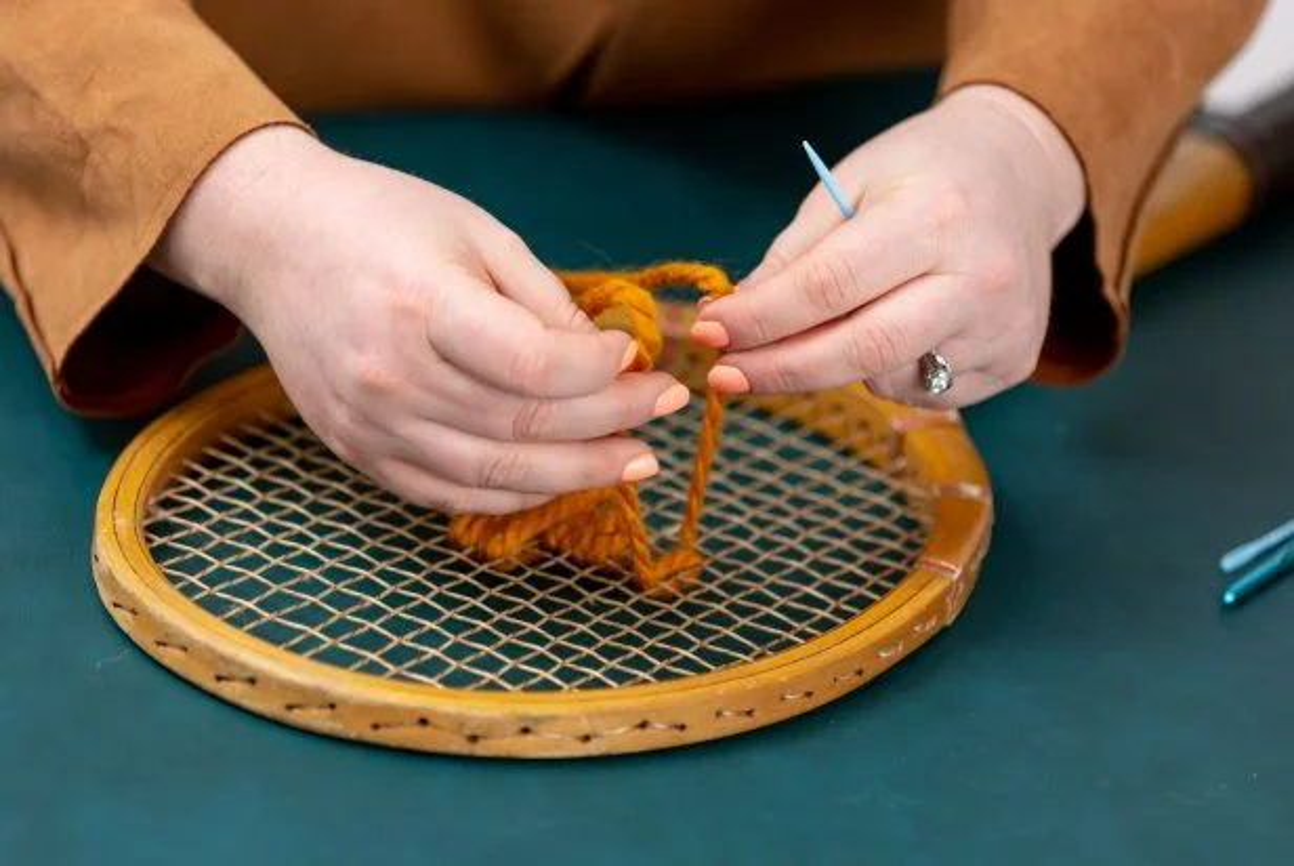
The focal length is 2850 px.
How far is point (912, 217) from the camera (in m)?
0.80
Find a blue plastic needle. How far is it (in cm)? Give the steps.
Location: (828, 181)
Edge pixels: (803, 141), (851, 217)
Size in pixels = √((851 - 803)² + (217 - 141)²) = 90 px
Actual size ≈ 2.5 cm
Depth = focal length × actual size / size in pixels = 2850 × 2.5 / 90 = 79.2 cm
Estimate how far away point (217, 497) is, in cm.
84.6
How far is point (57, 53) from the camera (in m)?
0.86
